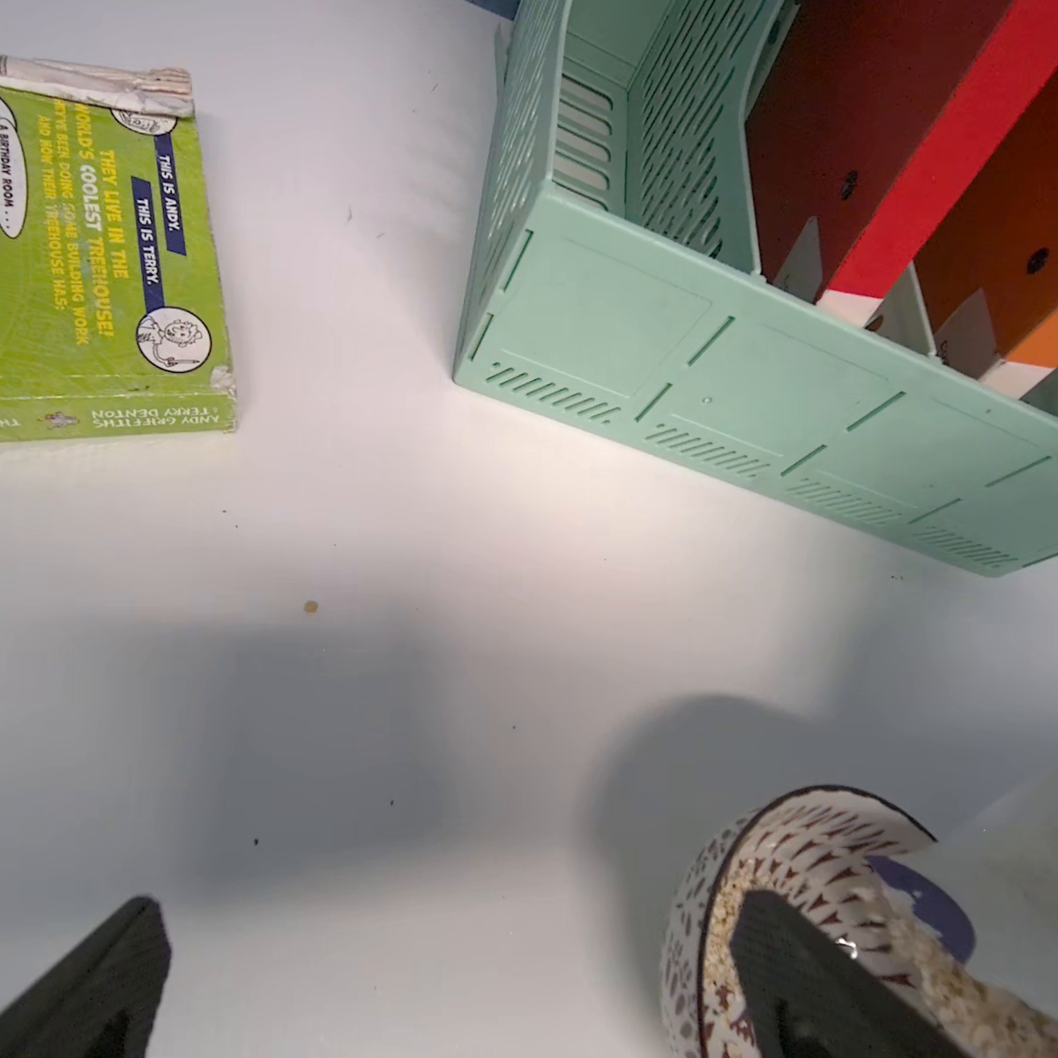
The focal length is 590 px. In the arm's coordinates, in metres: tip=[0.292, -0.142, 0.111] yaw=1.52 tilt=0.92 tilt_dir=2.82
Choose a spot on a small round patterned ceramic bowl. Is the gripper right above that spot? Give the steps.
Small round patterned ceramic bowl: at (796, 846)
Going straight down, the gripper lands at: (344, 873)
Error right in the image ≈ 0.147 m
Error up in the image ≈ 0.006 m
Image right, in the arm's axes = (cos(yaw), sin(yaw)) = (cos(1.52), sin(1.52)) = (0.051, 0.999)
Image up, in the arm's axes = (-sin(yaw), cos(yaw)) = (-0.999, 0.051)
Move = error right × image right + error up × image up = 0.147 × (0.051, 0.999) + 0.006 × (-0.999, 0.051) = (0.002, 0.147) m
New position = tip + move = (0.292, -0.142) + (0.002, 0.147) = (0.294, 0.005) m
Length of the move = √(0.002² + 0.147²) = 0.147 m
Lined up (within 0.02 m)? 0.147 ≥ 0.02, so no
